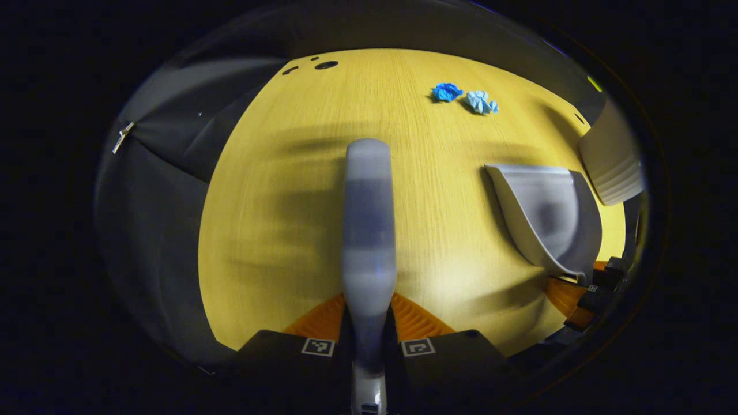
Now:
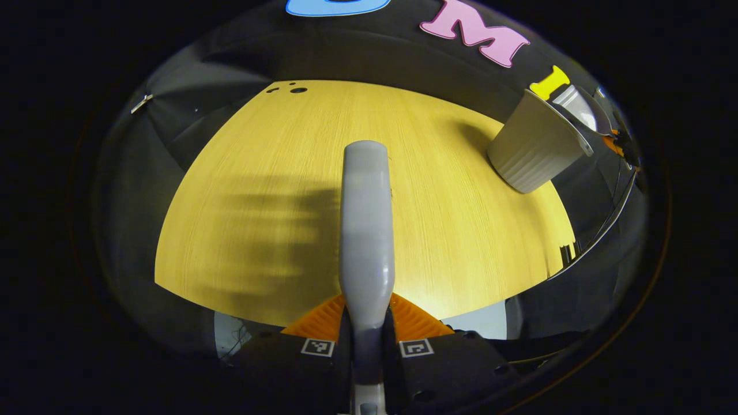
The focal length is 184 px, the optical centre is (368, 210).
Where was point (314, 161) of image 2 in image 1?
hidden
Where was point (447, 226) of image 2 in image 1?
hidden
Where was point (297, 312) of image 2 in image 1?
hidden
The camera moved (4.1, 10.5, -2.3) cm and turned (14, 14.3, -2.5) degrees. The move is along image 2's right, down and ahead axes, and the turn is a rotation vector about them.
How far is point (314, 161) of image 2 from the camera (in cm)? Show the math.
Same point in image 1: hidden, so can't triangulate
Estimated depth ≈ 28.6 cm
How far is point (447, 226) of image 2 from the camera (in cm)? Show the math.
Same point in image 1: hidden, so can't triangulate
Estimated depth ≈ 26.5 cm
